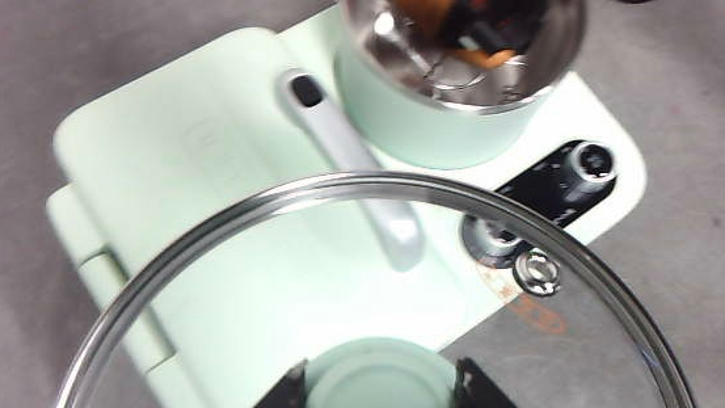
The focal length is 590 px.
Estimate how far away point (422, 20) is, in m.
0.402
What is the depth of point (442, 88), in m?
0.415
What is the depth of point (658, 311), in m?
0.471
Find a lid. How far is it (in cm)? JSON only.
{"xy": [290, 276], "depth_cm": 36.1}
